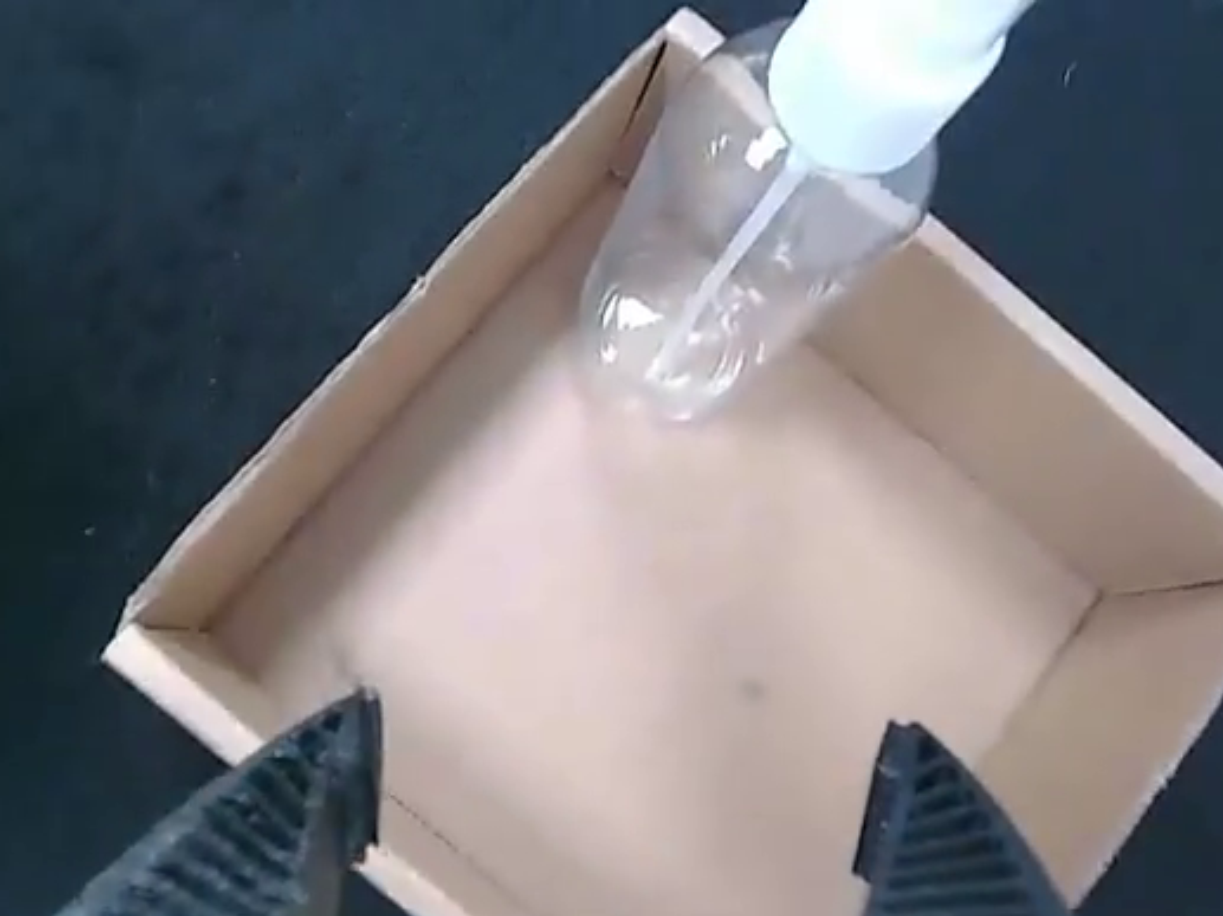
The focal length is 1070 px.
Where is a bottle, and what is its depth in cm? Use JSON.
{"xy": [788, 166], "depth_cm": 14.3}
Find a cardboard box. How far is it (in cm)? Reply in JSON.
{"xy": [639, 640], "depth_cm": 23.9}
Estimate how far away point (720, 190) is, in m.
0.154
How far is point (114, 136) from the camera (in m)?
0.238
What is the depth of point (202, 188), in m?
0.239
